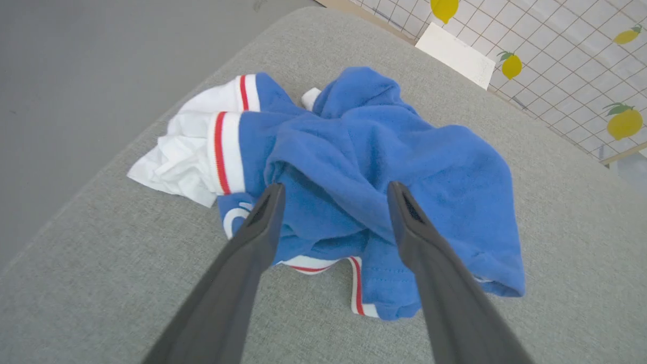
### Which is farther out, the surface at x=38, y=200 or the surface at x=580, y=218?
surface at x=38, y=200

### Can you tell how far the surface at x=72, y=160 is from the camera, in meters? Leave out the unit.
0.543

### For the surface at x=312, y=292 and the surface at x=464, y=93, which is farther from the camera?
surface at x=464, y=93

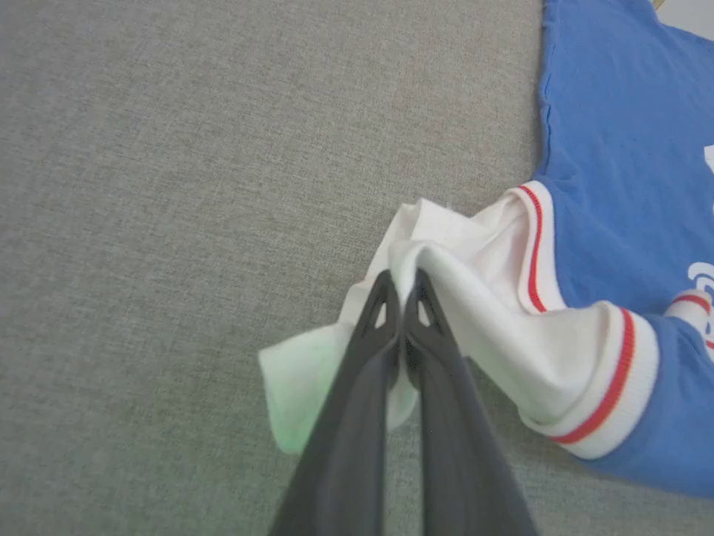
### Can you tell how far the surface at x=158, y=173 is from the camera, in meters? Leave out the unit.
0.140

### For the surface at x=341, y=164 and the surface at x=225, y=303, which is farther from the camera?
surface at x=341, y=164

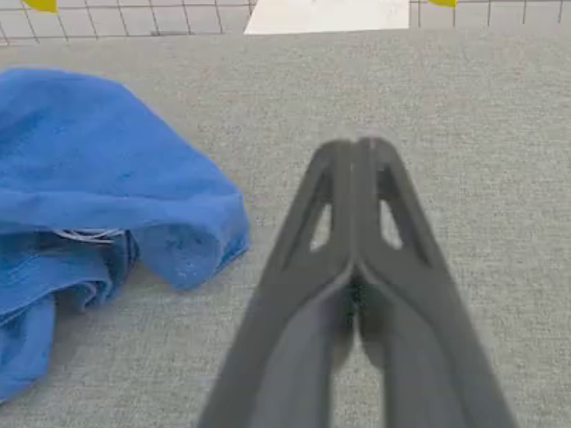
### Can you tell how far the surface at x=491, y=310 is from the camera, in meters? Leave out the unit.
0.259

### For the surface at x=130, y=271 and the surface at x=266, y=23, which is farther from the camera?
surface at x=266, y=23

